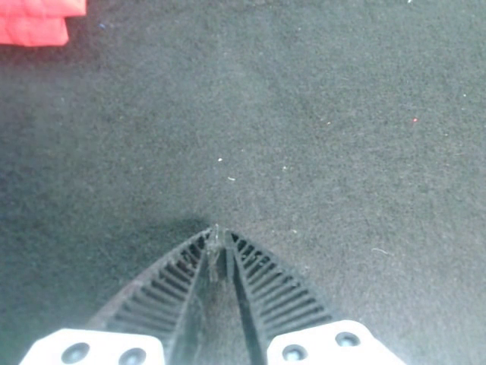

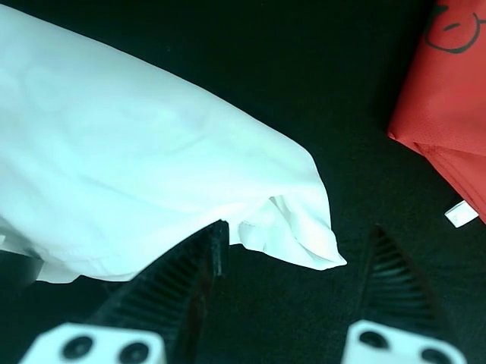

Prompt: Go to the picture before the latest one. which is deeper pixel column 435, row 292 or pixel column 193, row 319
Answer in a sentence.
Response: Out of pixel column 435, row 292 and pixel column 193, row 319, the one further from the camera is pixel column 435, row 292.

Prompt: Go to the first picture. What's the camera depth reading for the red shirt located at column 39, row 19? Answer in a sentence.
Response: The distance from the camera to the red shirt located at column 39, row 19 is 13.3 centimeters.

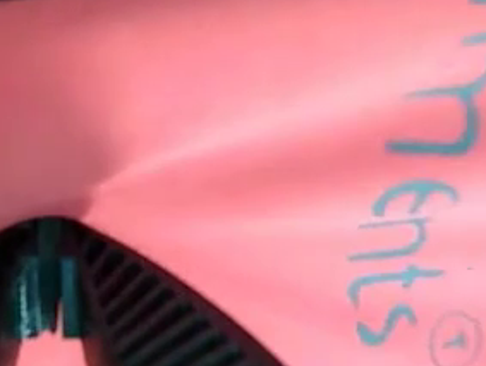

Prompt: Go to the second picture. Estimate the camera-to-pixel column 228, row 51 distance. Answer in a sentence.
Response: Pixel column 228, row 51 sits 21.2 centimeters from the camera.

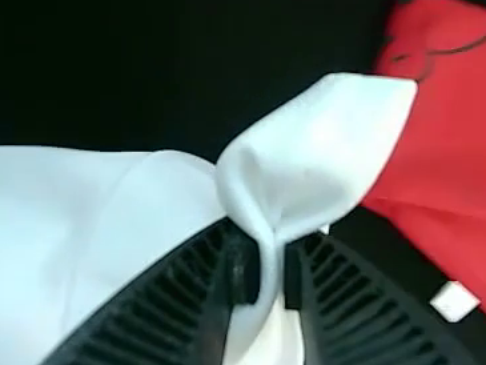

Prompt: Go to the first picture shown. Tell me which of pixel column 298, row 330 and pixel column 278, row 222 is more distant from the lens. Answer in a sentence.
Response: In terms of distance to the camera, between pixel column 298, row 330 and pixel column 278, row 222 the larger belongs to pixel column 278, row 222.

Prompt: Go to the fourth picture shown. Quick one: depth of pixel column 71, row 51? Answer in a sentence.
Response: In camera coordinates, pixel column 71, row 51 has a depth of 29.3 centimeters.

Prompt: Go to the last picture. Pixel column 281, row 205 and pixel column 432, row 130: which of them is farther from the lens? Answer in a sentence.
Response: Of pixel column 281, row 205 and pixel column 432, row 130, the more distant from the viewpoint is pixel column 432, row 130.

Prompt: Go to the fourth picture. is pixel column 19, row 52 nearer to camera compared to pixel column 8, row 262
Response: No

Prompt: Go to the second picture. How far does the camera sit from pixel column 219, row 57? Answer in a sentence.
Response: Pixel column 219, row 57 has a depth from the camera of 21.3 centimeters.

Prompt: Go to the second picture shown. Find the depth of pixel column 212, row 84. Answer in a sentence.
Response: In camera coordinates, pixel column 212, row 84 has a depth of 21.6 centimeters.

